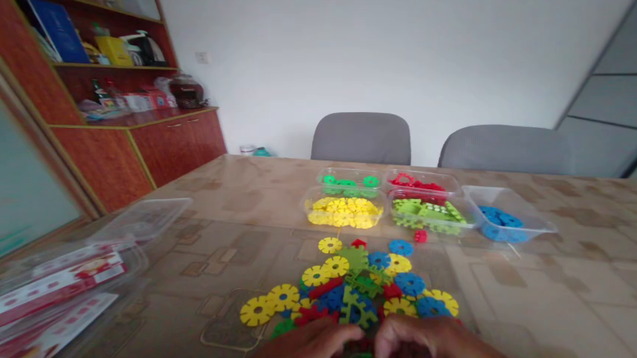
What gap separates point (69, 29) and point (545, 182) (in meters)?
1.994

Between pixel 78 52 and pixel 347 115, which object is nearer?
pixel 347 115

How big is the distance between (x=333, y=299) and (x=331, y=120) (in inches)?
32.75

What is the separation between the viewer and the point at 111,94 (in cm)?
140.0

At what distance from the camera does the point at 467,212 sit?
0.468m

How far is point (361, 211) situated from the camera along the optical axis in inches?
18.36

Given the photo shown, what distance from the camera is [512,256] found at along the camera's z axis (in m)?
0.378

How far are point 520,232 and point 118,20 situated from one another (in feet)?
6.821

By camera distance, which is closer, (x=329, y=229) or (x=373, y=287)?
(x=373, y=287)

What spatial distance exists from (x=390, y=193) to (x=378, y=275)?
0.688ft

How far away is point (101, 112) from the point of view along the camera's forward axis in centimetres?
131.1

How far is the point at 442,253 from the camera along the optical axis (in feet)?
1.284

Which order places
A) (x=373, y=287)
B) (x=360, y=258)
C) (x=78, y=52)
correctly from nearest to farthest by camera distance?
(x=373, y=287)
(x=360, y=258)
(x=78, y=52)

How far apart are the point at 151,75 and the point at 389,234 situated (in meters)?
1.985

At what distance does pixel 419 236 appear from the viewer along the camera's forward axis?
1.357 ft

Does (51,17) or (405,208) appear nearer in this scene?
(405,208)

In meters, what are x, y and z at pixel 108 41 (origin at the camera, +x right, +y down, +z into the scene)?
(-1.106, -0.975, 1.243)

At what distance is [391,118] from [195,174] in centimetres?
72.6

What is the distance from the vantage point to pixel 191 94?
5.283ft

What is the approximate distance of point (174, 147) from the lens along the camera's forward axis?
146.5 centimetres

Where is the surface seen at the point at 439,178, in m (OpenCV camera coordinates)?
(0.303, -0.005, 0.561)

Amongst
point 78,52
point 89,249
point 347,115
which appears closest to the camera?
point 89,249

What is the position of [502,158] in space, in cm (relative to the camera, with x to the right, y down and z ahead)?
(58.2, -8.6, 69.0)
